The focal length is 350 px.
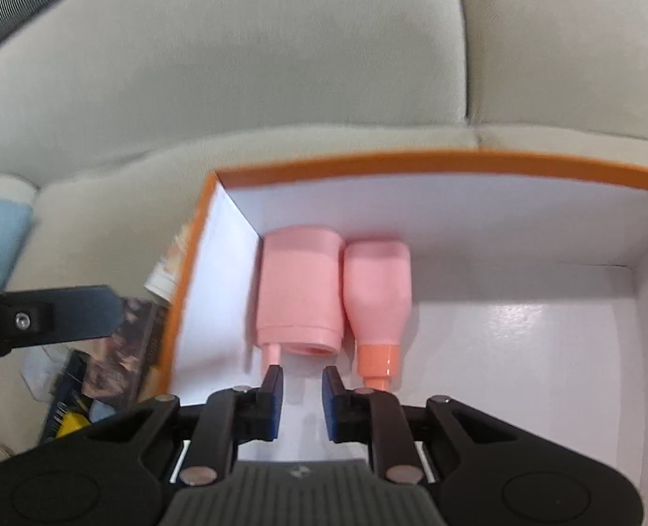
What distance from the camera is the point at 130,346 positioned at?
0.212 metres

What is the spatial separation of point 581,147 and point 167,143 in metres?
0.470

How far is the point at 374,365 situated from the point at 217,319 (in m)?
0.087

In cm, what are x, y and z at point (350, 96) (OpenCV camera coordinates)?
(2.8, -17.1, 32.9)

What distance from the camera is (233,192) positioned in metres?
0.168

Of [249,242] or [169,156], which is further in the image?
[169,156]

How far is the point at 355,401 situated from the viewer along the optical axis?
3.66 inches

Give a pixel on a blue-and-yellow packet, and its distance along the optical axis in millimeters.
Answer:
[67,407], 211 millimeters

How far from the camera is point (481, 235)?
181 millimetres

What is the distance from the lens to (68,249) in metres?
0.328

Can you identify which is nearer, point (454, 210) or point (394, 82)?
point (454, 210)

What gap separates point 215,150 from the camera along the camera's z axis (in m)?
0.352

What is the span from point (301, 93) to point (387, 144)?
105mm

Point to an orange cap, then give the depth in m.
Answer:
[378, 360], 0.183 m

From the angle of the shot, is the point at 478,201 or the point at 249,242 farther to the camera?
the point at 249,242

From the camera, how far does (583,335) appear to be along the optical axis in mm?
176

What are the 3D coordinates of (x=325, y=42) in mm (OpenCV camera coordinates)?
(3, -215, 291)

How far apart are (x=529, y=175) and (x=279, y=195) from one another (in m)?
0.116

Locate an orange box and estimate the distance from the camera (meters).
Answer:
[402, 160], 0.138 meters

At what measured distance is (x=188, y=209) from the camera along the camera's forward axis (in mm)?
306
